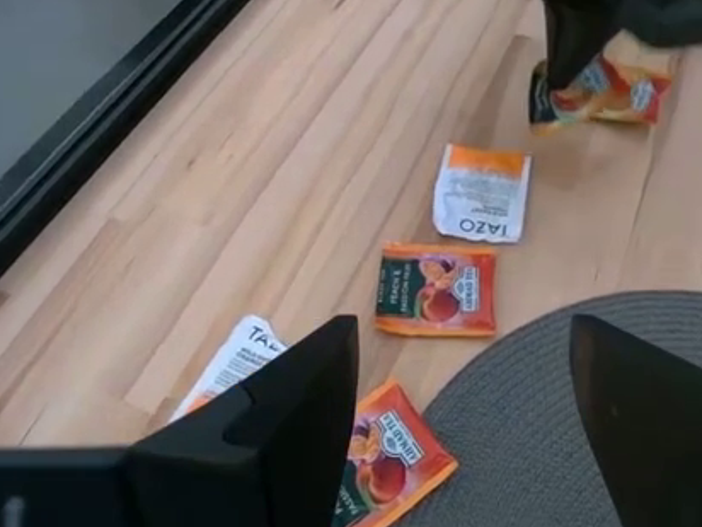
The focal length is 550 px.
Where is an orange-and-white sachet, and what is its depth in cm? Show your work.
Location: (481, 196)
Endpoints: (435, 189), (526, 200)
Apparent span = sqrt((526 - 435)^2 + (200 - 189)^2) = 92 px
Actual span: about 6.5 cm
Distance from the camera = focal length * actual span / apparent span = 550 * 6.5 / 92 = 38.9 cm
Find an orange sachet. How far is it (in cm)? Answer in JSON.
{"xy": [438, 292], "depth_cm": 35.6}
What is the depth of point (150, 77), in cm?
44.8
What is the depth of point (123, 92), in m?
0.435
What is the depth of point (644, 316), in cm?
34.7
